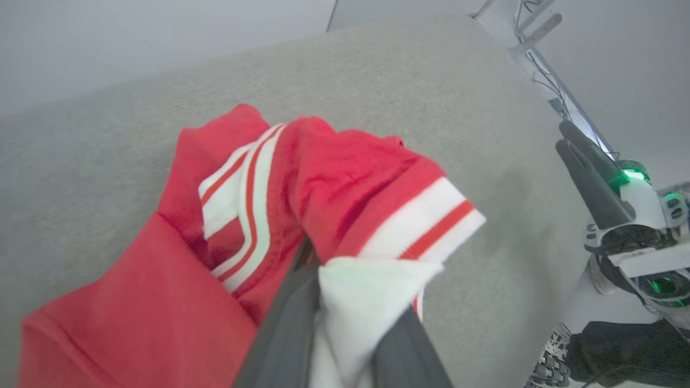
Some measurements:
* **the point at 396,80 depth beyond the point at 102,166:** 15.1 cm
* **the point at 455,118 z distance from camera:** 35.8 cm
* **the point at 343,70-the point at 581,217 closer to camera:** the point at 343,70
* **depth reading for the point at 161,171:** 21.2 cm
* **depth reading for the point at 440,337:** 25.0 cm
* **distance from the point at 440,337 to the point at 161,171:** 28.8 cm
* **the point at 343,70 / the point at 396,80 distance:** 7.4 cm
